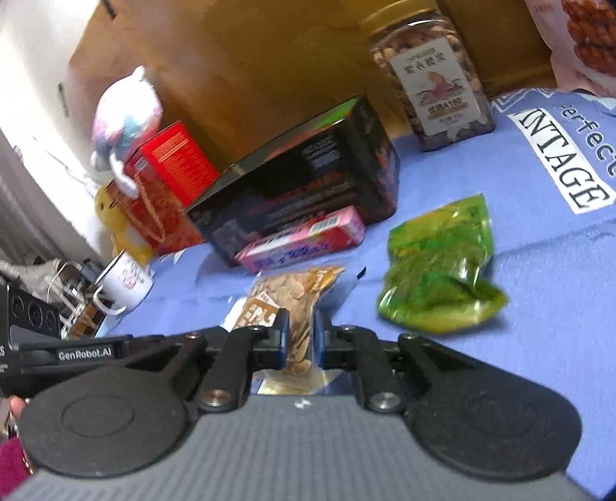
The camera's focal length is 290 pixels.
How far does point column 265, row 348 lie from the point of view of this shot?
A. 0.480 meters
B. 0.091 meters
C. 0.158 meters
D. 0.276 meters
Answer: B. 0.091 meters
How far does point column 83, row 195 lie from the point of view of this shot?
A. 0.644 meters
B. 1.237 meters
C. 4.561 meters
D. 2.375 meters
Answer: A. 0.644 meters
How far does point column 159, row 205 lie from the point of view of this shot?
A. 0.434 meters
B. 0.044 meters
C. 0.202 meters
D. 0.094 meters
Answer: A. 0.434 meters
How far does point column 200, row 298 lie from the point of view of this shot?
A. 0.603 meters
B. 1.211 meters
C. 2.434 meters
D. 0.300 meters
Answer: D. 0.300 meters
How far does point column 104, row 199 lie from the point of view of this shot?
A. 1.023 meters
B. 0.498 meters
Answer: B. 0.498 meters
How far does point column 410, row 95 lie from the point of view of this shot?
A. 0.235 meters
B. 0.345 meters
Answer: A. 0.235 meters
